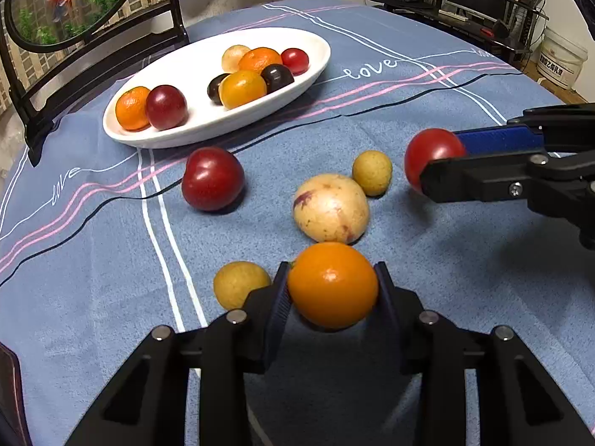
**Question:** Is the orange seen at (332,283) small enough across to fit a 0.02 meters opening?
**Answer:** no

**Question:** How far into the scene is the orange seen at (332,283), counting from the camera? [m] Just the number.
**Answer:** 0.093

